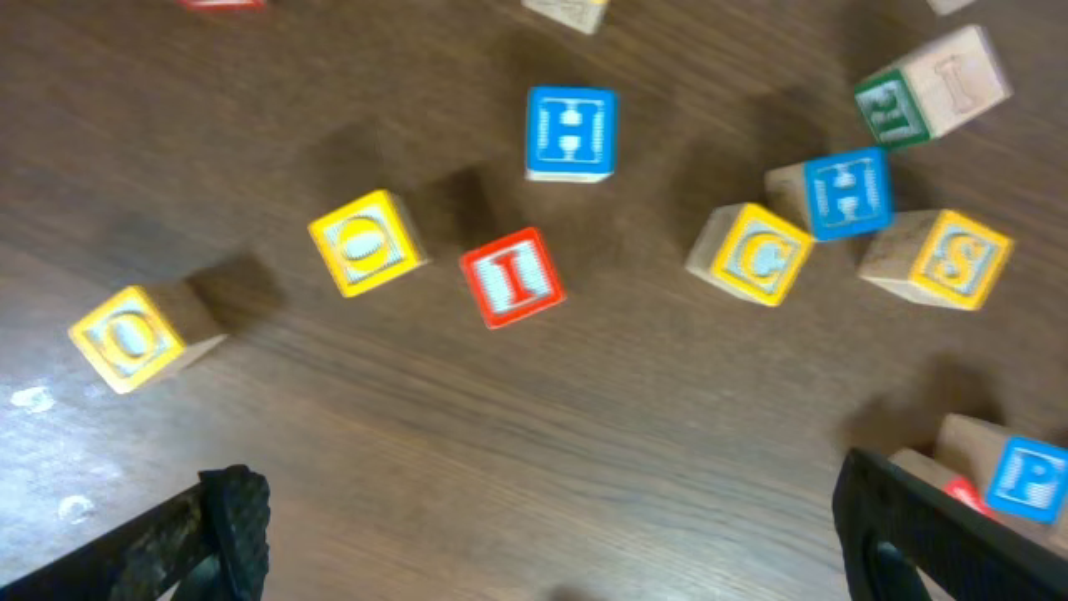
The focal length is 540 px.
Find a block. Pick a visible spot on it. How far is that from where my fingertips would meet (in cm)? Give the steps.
Where the fingertips would meet: pixel (528, 494), depth ≈ 9.5 cm
Block: pixel (751, 249), depth ≈ 20.2 cm
Ahead = object depth - fingertip depth = 20.2 - 9.5 = 10.7 cm
Right of the fingertips ≈ 8.2 cm
Down from the fingertips ≈ -5.3 cm
Straight-line distance = √(ahead² + right² + down²) = √(10.7² + 8.2² + (-5.3)²) = 14.5 cm
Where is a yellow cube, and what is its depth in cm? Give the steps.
Pixel: (364, 234)
Edge pixels: (327, 263), (409, 222)
Apparent span = √((409 - 327)² + (263 - 222)²) = 92 px
Actual span ≈ 3.3 cm
Depth = focal length · actual span / apparent span = 540 · 3.3 / 92 = 19.4 cm
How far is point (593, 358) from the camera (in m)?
0.237
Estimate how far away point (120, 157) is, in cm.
22.2
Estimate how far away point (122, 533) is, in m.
0.067
